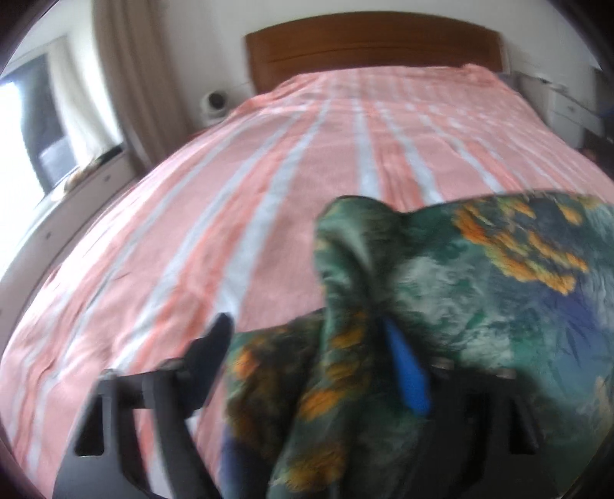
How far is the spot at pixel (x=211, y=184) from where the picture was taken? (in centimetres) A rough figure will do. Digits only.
33

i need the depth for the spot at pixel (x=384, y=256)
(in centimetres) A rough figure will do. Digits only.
12

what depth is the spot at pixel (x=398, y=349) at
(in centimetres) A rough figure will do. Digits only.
8

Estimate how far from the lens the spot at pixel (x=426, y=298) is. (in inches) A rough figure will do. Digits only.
4

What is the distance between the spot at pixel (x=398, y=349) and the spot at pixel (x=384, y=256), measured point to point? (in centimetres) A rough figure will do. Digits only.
6

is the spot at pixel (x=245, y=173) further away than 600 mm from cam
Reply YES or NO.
NO.

